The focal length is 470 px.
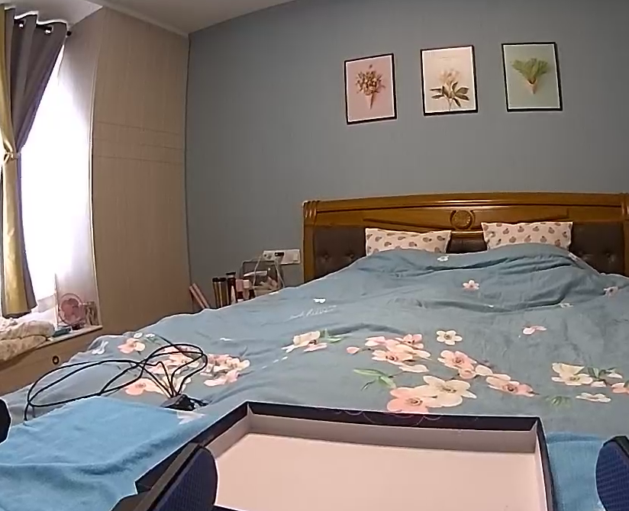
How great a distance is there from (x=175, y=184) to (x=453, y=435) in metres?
2.965

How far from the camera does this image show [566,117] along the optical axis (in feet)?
6.904

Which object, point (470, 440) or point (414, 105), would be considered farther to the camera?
point (414, 105)

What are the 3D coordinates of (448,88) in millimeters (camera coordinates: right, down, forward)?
(687, -924, 2366)

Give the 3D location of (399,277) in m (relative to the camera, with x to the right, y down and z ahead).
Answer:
(0.363, 0.092, 1.981)

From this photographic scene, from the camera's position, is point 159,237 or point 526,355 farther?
point 159,237

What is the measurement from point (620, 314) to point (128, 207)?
2.602 metres

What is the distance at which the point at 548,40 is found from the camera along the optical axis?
210.6cm

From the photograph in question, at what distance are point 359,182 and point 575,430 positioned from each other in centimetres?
220.8

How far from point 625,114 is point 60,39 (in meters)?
3.301

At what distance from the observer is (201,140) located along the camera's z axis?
10.161ft

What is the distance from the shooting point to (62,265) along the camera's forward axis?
2.607 m

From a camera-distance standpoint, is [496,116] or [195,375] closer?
[195,375]

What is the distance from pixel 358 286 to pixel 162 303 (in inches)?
62.10

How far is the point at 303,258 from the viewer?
271.0 cm

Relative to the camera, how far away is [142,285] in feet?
9.151

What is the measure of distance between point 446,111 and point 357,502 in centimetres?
237.5

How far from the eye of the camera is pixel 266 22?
2.835 meters

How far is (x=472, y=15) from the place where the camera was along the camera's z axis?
7.465 feet

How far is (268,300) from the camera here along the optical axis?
1.736m

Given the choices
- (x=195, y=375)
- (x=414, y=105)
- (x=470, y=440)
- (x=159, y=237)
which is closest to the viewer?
(x=470, y=440)

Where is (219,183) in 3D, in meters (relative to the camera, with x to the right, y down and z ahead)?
(-0.636, -0.481, 3.047)

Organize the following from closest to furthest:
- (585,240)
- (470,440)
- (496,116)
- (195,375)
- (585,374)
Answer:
(470,440), (585,374), (195,375), (585,240), (496,116)
